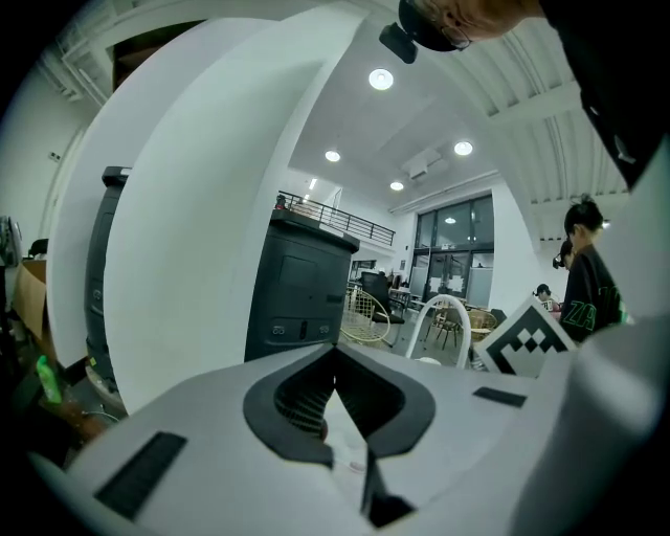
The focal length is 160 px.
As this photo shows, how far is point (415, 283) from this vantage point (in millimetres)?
5714

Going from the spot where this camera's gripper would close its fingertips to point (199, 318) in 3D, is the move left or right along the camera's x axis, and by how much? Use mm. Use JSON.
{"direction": "left", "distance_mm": 166}

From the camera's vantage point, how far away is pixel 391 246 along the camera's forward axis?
22.531ft

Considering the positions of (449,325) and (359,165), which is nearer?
(449,325)

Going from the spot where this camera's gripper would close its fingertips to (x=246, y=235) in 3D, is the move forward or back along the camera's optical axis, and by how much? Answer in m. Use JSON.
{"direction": "forward", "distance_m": 0.070}

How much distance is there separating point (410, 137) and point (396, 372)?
5.573 meters

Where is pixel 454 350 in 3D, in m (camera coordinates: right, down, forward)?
(1.919, 1.319, 1.973)

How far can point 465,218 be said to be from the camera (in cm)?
433.5

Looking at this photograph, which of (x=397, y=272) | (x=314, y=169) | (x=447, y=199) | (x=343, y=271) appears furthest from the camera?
(x=397, y=272)

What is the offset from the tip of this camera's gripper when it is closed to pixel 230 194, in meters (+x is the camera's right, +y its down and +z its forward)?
(-0.130, -0.140, 0.049)

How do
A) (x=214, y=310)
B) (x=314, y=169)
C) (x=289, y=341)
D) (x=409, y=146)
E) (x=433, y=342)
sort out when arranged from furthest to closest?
1. (x=314, y=169)
2. (x=409, y=146)
3. (x=433, y=342)
4. (x=289, y=341)
5. (x=214, y=310)

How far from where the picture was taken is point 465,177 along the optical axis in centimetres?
385.4

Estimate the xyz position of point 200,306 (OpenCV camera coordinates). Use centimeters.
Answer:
(-15.4, 4.6, 14.9)

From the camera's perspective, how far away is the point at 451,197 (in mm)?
4480

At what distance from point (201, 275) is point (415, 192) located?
280.82 inches

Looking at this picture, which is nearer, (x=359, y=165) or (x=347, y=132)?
(x=347, y=132)

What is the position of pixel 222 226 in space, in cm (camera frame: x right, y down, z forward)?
(-12.8, -4.7, 15.8)

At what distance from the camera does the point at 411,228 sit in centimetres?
607.9

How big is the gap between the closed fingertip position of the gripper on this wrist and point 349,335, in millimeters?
938

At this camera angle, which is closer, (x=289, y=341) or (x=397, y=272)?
(x=289, y=341)

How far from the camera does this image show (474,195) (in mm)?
3828

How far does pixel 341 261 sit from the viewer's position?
2.567 ft

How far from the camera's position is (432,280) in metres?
5.104

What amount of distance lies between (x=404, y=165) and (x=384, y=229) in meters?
2.851

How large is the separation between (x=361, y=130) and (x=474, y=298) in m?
5.916

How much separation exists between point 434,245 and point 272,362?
21.384 feet

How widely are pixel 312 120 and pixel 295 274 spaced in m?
5.247
